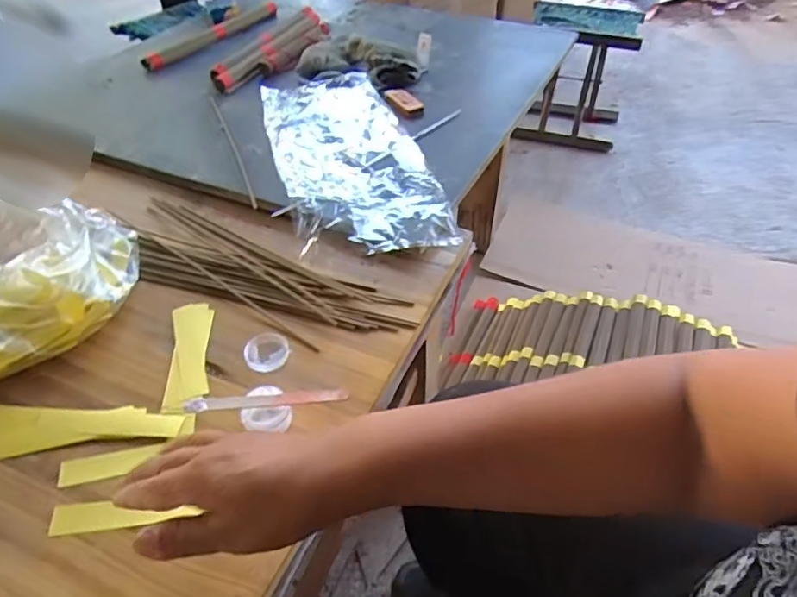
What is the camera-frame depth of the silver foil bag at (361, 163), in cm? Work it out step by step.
Edges: (261, 86), (461, 241)
Real span parallel to the image plane ~ 31.7 cm
Span in the image = sqrt((461 - 261)**2 + (241 - 86)**2) = 253 px
Focal length ~ 550 px
Distance = focal length * real span / span in the image = 550 * 31.7 / 253 = 68.9 cm
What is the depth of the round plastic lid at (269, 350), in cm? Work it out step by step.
Edges: (243, 352), (290, 352)
Real span parallel to the image plane ~ 4.1 cm
Span in the image = 290 - 243 = 47 px
Distance = focal length * real span / span in the image = 550 * 4.1 / 47 = 48.0 cm
